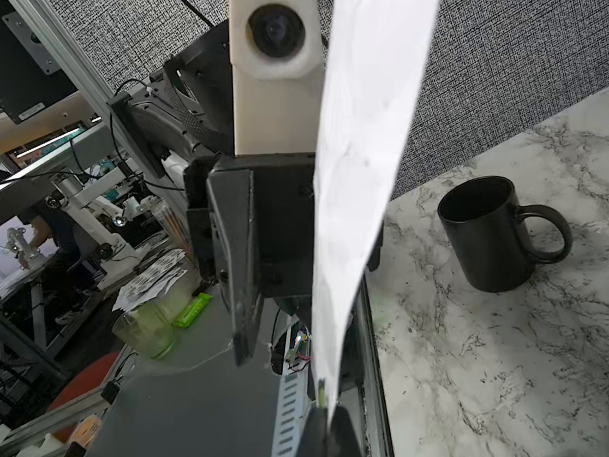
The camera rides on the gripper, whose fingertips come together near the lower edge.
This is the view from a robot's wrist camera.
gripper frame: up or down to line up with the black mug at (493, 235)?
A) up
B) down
B
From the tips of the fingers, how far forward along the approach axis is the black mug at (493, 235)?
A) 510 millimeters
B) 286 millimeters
B
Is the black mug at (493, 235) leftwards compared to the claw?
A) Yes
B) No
B
